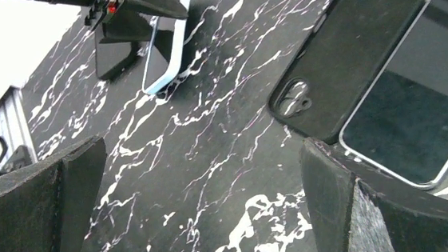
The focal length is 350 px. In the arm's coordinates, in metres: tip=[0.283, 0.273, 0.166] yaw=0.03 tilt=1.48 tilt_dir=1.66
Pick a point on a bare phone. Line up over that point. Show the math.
Bare phone: pixel (443, 83)
Going straight down, the gripper lands at: (323, 218)
Offset right in the picture: about 0.103 m
Offset up in the picture: about 0.075 m
Picture right, in the arm's axes = (cos(yaw), sin(yaw)) = (cos(0.03), sin(0.03)) = (1.000, 0.030)
Picture up, in the arm's axes = (-sin(yaw), cos(yaw)) = (-0.030, 1.000)
Move = offset right * picture right + offset up * picture up = 0.103 * (1.000, 0.030) + 0.075 * (-0.030, 1.000) = (0.101, 0.078) m
New position = tip + move = (0.283, 0.273) + (0.101, 0.078) = (0.384, 0.351) m
Distance to move = sqrt(0.101^2 + 0.078^2) = 0.128 m
Lined up to begin with (within 0.02 m)? 0.128 >= 0.02, so no
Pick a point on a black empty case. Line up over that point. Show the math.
Black empty case: pixel (351, 55)
Going straight down, the gripper lands at: (323, 218)
Offset right in the picture: about 0.051 m
Offset up in the picture: about 0.125 m
Picture right, in the arm's axes = (cos(yaw), sin(yaw)) = (cos(0.03), sin(0.03)) = (1.000, 0.030)
Picture up, in the arm's axes = (-sin(yaw), cos(yaw)) = (-0.030, 1.000)
Move = offset right * picture right + offset up * picture up = 0.051 * (1.000, 0.030) + 0.125 * (-0.030, 1.000) = (0.047, 0.127) m
New position = tip + move = (0.283, 0.273) + (0.047, 0.127) = (0.330, 0.400) m
Distance to move = sqrt(0.047^2 + 0.127^2) = 0.135 m
Lined up to begin with (within 0.02 m)? 0.135 >= 0.02, so no
